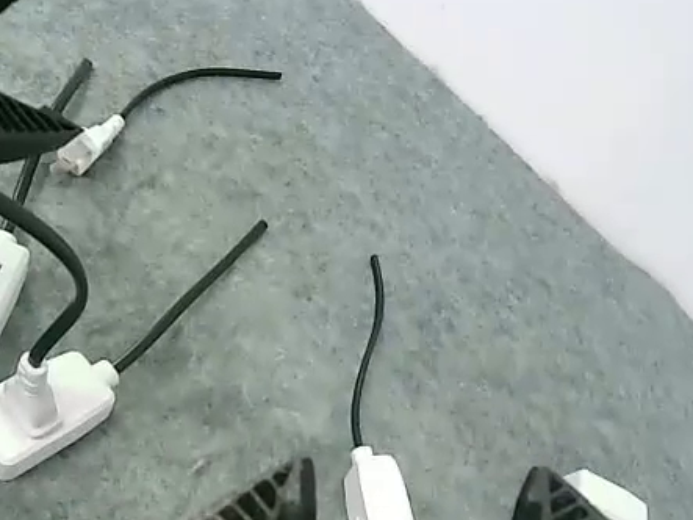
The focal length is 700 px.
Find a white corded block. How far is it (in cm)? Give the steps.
Pixel: (379, 509)
Edges: (347, 518), (408, 505)
Apparent span = √((408 - 347)² + (518 - 505)²) = 62 px
Real span ≈ 3.0 cm
Distance from the camera = focal length · real span / apparent span = 700 · 3.0 / 62 = 33.9 cm
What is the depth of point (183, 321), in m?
0.332
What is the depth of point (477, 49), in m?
0.507
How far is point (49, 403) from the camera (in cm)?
25.8
